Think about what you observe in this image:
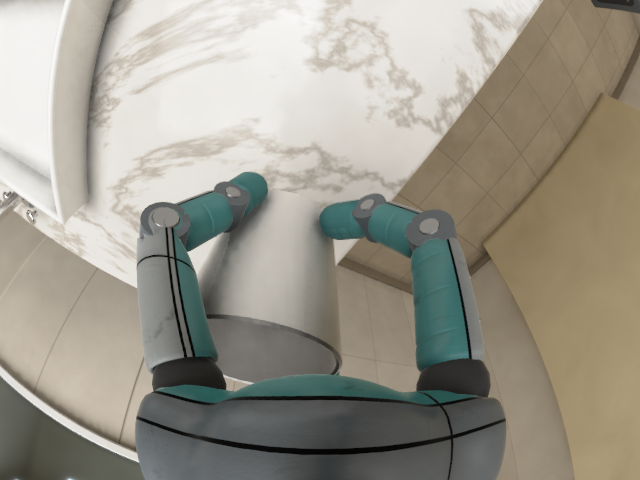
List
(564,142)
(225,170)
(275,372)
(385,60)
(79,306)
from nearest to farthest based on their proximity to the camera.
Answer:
(275,372) < (385,60) < (225,170) < (79,306) < (564,142)

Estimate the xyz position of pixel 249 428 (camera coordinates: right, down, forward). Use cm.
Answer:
(-0.8, 2.3, 2.3)

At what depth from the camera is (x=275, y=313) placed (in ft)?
0.233

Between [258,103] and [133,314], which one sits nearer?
[258,103]

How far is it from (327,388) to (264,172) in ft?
0.719

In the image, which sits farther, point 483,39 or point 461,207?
point 461,207

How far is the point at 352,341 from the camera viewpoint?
1039mm

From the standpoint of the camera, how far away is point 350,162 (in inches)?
8.56

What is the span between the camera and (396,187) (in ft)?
0.764

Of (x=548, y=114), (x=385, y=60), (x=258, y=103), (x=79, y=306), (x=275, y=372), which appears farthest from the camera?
(x=548, y=114)

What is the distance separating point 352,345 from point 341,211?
103.7 cm

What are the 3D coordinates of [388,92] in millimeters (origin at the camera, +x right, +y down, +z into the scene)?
(56, -121, 174)

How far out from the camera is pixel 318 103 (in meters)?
0.183

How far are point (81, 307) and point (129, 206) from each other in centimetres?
64.9

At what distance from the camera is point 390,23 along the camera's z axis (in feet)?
0.444

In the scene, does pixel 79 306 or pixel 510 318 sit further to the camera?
pixel 510 318

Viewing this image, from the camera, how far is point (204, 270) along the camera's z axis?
0.089 meters

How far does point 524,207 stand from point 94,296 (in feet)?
6.754

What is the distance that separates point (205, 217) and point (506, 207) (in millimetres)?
1594

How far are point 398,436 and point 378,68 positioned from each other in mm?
216

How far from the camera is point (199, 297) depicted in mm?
62

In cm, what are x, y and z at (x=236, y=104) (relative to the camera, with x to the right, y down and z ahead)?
(-7.1, -11.5, 18.1)

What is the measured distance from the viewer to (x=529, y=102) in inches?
30.39
